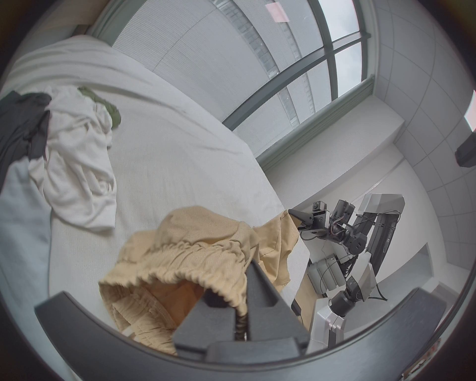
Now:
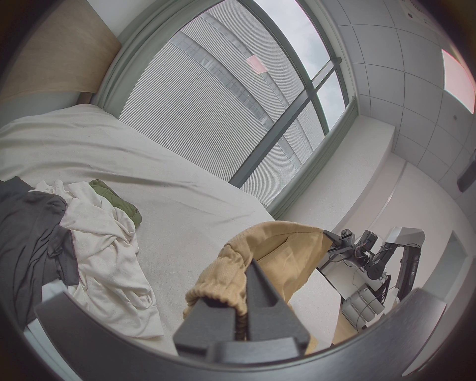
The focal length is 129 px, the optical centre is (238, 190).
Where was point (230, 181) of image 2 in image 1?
[223, 122]
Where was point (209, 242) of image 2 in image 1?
[188, 159]
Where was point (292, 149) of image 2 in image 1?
[293, 104]
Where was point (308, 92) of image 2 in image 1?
[326, 51]
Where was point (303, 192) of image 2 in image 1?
[295, 151]
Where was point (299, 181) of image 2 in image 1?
[294, 138]
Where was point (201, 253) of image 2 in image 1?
[178, 164]
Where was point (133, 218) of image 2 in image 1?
[111, 115]
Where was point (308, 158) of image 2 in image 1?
[307, 117]
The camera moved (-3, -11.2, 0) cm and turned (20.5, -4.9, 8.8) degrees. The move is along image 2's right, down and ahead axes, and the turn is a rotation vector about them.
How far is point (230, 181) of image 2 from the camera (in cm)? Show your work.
Match in image 1: (223, 122)
Lens distortion: too large to triangulate
Depth by eye ≈ 162.6 cm
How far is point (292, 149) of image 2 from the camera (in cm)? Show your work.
Match in image 1: (293, 104)
Lens distortion: too large to triangulate
Depth by eye ≈ 167.4 cm
